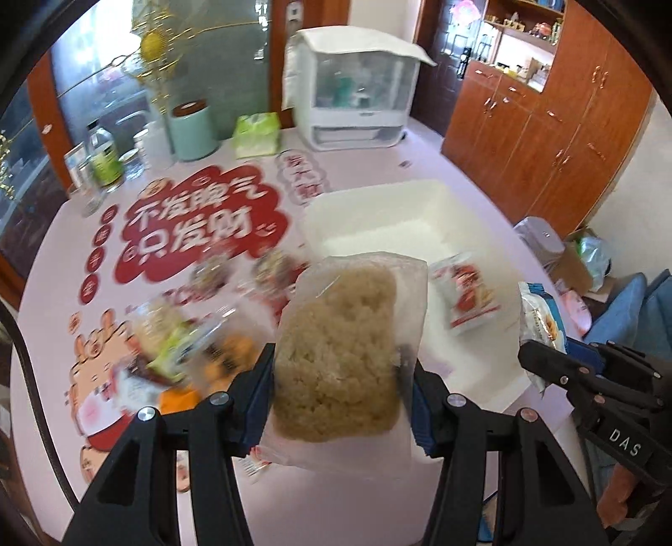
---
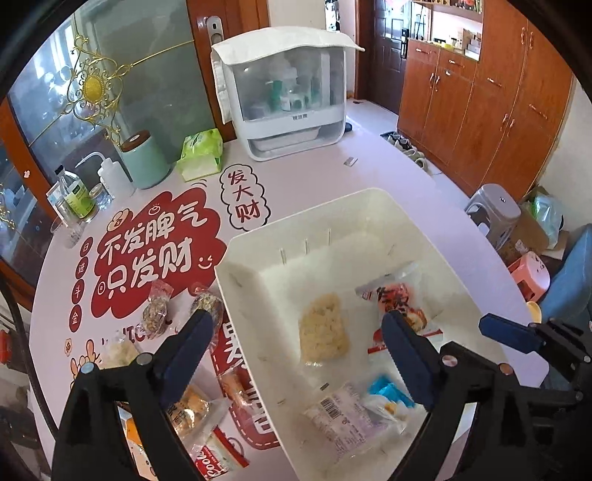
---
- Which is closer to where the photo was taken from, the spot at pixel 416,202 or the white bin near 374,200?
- the white bin near 374,200
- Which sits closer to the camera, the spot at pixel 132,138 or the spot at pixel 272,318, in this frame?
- the spot at pixel 272,318
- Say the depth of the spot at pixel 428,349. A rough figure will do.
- 73 mm
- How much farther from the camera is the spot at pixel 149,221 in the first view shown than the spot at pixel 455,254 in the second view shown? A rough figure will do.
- 64 mm
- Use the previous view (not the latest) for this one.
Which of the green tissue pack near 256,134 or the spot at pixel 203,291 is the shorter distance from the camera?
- the spot at pixel 203,291
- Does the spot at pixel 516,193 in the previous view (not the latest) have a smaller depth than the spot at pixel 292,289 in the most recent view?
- nope
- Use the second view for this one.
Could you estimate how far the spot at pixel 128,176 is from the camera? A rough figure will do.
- 457 mm
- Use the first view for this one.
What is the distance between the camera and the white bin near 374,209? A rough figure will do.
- 359 mm
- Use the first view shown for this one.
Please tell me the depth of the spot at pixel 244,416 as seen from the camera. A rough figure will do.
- 70 mm
